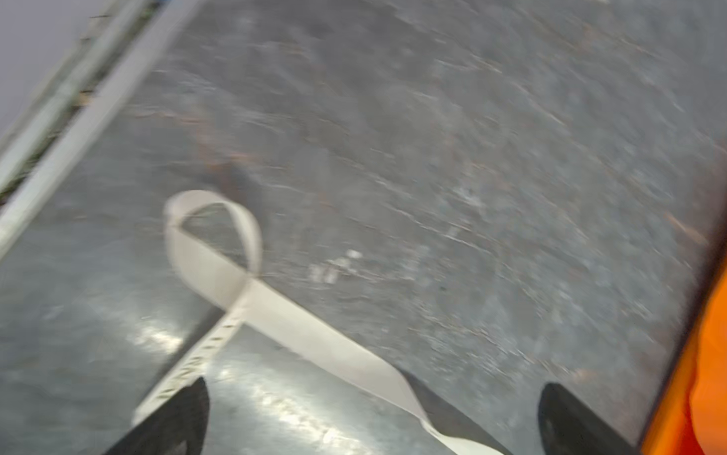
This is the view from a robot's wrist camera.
(1) Pixel (603, 200) closer than 50 centimetres to the lens? (Y/N)
Solution: Y
(2) Compute the depth of pixel (621, 448) in camera coordinates.
Solution: 7.4 centimetres
(3) Find the depth of pixel (96, 215).
Solution: 19.4 centimetres
(4) Find the distance between pixel (331, 100) and the camera.
Solution: 22.0 centimetres
(5) Along the viewing direction, how far away is pixel (416, 129)?
Solution: 24.1 centimetres
(6) Quick check: how far is pixel (96, 215) from pixel (621, 448)?
Solution: 24.6 centimetres
(7) What distance separates pixel (331, 318) from the camera?
Solution: 24.4 centimetres
(8) Camera-to-pixel (673, 379) range?
Solution: 35.4 centimetres
